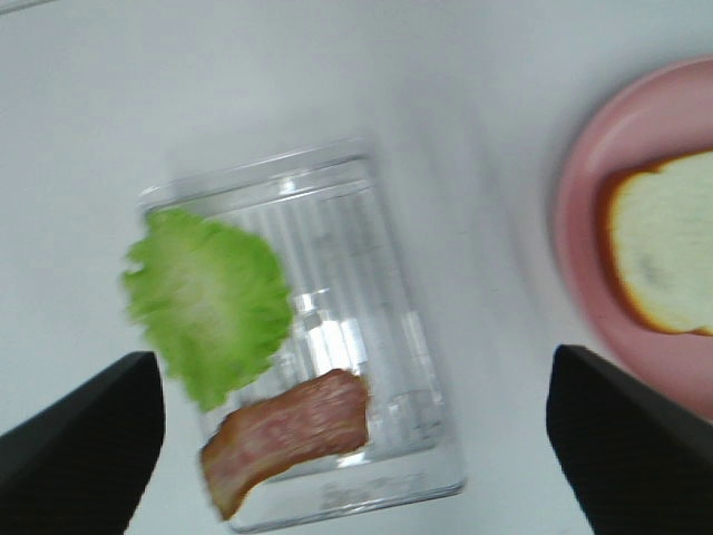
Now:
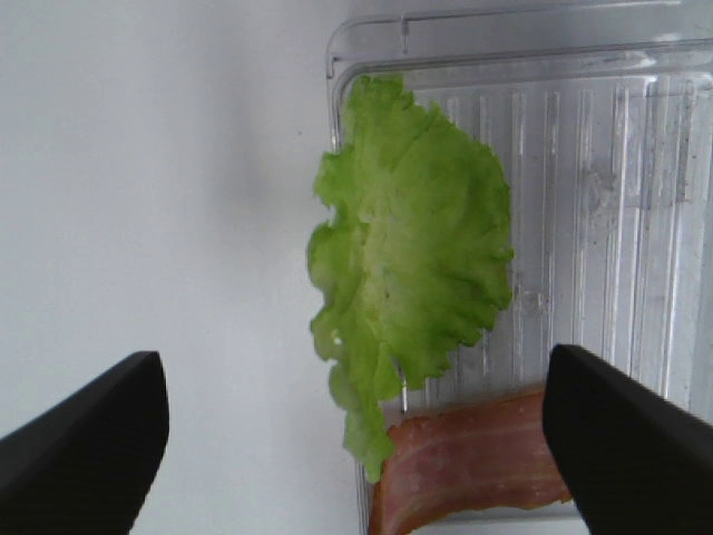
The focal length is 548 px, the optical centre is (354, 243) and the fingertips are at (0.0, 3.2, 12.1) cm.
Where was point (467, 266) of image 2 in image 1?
[262, 302]
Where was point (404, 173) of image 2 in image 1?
[207, 255]
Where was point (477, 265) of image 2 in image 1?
[267, 301]
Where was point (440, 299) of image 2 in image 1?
[250, 323]
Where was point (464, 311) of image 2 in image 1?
[267, 329]
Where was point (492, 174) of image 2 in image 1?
[265, 249]
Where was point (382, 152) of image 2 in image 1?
[187, 245]
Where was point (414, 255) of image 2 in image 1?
[229, 300]
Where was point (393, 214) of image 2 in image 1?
[206, 277]
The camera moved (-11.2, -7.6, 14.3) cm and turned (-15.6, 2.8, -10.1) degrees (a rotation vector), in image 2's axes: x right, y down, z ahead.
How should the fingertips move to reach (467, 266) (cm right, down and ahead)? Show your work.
Match in image 1: (262, 302)
Lens distortion: small
Corrected for the turn = (262, 302) rotated by (15.6, -2.8, 10.1) degrees = (237, 132)
Parallax in x = 237 - 467 = -230 px
Pixels from centre = 237 - 354 = -117 px
Depth = (focal length * move right - pixels from centre * move ahead) / parallax = (548 * (-11.2) - (-117) * 14.3) / (-230) = (-6137.6 - (-1673.1)) / (-230) = -4464.5 / (-230) = 19.4 cm
Right of the camera = (x - centre x) * depth / focal length = (467 - 354) * 19.4 / 548 = 4.0 cm
Down from the camera = (y - centre y) * depth / focal length = (266 - 243) * 19.4 / 548 = 0.8 cm
From the fingertips = (right, down, depth) - fingertips = (4.0, 0.8, 19.4) - (0.0, 3.2, 12.1) = (4.0, -2.4, 7.3) cm
Would closing now pinch that exact spot? no
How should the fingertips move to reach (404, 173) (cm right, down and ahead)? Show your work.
Match in image 1: (207, 255)
Lens distortion: small
Corrected for the turn = (207, 255) rotated by (15.6, -2.8, 10.1) degrees = (185, 72)
Parallax in x = 185 - 404 = -219 px
Pixels from centre = 185 - 354 = -169 px
Depth = (focal length * move right - pixels from centre * move ahead) / parallax = (548 * (-11.2) - (-169) * 14.3) / (-219) = (-6137.6 - (-2416.7)) / (-219) = -3720.9 / (-219) = 17.0 cm
Right of the camera = (x - centre x) * depth / focal length = (404 - 354) * 17.0 / 548 = 1.6 cm
Down from the camera = (y - centre y) * depth / focal length = (173 - 243) * 17.0 / 548 = -2.2 cm
From the fingertips = (right, down, depth) - fingertips = (1.6, -2.2, 17.0) - (0.0, 3.2, 12.1) = (1.6, -5.4, 4.9) cm
Would closing now pinch that exact spot? no
